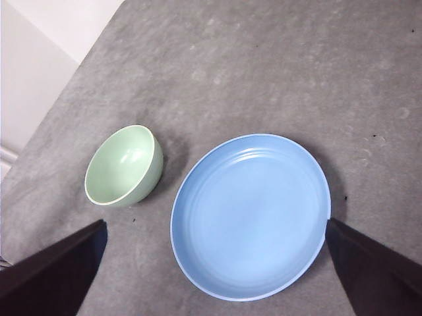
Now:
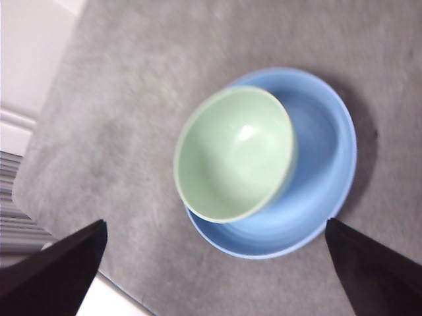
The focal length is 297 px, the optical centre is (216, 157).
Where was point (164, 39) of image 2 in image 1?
[164, 94]
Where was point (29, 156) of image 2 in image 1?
[6, 186]
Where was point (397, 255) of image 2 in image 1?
on the gripper
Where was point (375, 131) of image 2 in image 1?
[345, 195]
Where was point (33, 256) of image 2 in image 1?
on the gripper
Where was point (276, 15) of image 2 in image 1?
[267, 90]
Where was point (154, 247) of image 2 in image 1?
[132, 288]
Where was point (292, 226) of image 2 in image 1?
[271, 274]
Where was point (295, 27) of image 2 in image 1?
[282, 102]
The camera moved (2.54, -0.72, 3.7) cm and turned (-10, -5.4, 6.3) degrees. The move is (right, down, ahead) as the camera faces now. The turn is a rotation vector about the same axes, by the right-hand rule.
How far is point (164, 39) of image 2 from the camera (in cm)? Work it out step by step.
Match in image 1: (164, 94)
Lens distortion: small
With the camera's turn undone = (164, 94) rotated by (10, 5.4, -6.3) degrees = (181, 43)
Disparity in x = 181 - 164 = 17 px
Pixels from centre = 181 - 216 = -35 px
Depth = (focal length × move right - pixels from centre × move ahead) / disparity = (297 × 2.54 - (-35) × 3.7) / 17 = (754.38 - (-129.5)) / 17 = 883.88 / 17 = 52.0 cm
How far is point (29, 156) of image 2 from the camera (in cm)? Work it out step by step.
Match in image 1: (6, 186)
Lens distortion: small
With the camera's turn undone = (6, 186) rotated by (10, 5.4, -6.3) degrees = (48, 154)
Disparity in x = 48 - 29 = 19 px
Pixels from centre = 48 - 216 = -168 px
Depth = (focal length × move right - pixels from centre × move ahead) / disparity = (297 × 2.54 - (-168) × 3.7) / 19 = (754.38 - (-621.6)) / 19 = 1375.98 / 19 = 72.4 cm
